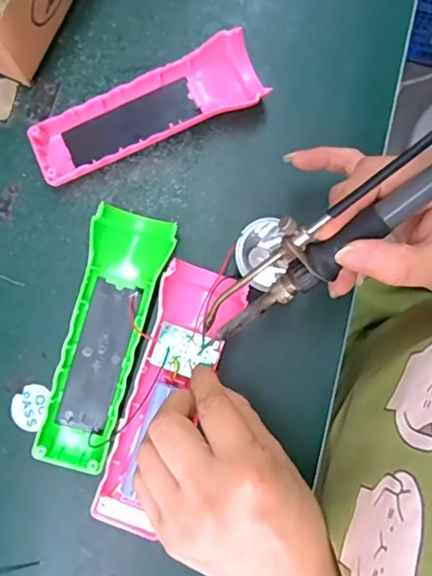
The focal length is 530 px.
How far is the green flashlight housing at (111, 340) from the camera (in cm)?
32.6
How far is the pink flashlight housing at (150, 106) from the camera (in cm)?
35.1
